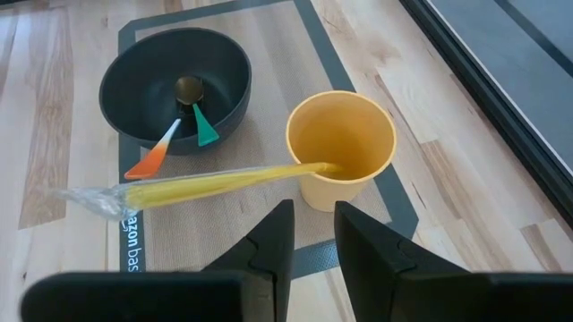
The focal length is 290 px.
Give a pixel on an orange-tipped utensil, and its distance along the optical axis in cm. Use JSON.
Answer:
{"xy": [147, 163], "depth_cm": 21.4}

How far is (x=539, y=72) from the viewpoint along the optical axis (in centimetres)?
145.6

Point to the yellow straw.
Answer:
[224,182]

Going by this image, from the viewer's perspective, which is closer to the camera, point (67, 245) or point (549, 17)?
point (67, 245)

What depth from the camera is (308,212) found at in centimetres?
29.5

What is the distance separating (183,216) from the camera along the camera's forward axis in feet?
0.970

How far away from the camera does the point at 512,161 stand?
1.036 ft

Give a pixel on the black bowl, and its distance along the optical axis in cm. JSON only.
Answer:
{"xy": [175, 89], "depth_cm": 33.5}

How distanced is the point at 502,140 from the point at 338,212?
325 mm

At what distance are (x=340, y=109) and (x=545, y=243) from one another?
0.238 meters

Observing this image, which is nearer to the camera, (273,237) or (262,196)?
(273,237)

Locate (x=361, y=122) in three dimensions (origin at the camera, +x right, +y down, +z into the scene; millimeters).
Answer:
(61, -34, 242)

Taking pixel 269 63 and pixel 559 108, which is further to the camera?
pixel 559 108

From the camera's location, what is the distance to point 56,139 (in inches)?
13.41

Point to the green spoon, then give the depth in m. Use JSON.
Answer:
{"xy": [205, 130], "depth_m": 0.245}

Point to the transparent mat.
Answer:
(268, 36)

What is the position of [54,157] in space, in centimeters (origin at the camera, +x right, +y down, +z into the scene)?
(-26.8, -0.6, 33.0)

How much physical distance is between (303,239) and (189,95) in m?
0.200

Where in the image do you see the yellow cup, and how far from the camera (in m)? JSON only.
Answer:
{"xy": [340, 147], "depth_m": 0.282}

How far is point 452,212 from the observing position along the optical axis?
29.2cm

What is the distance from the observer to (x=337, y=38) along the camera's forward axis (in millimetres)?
409

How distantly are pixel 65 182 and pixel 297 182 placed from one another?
253mm

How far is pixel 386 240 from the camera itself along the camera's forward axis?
0.073 metres
